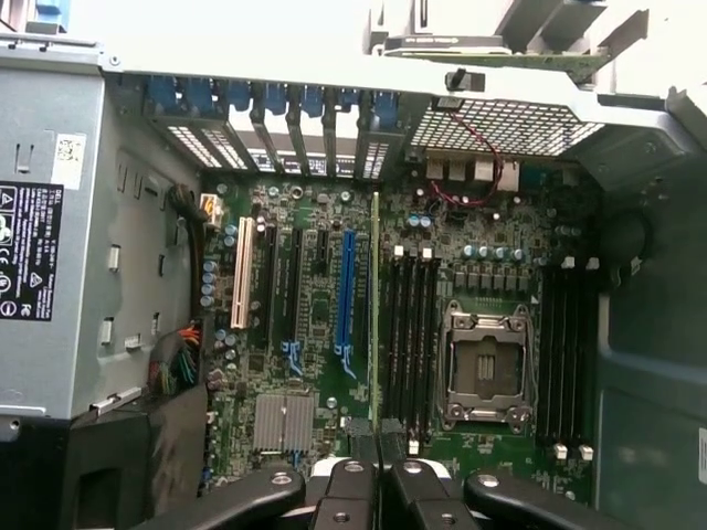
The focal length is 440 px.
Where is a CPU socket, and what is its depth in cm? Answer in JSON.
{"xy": [484, 347], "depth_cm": 34.9}
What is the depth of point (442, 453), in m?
0.345
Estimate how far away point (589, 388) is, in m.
0.350
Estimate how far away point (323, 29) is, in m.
0.380
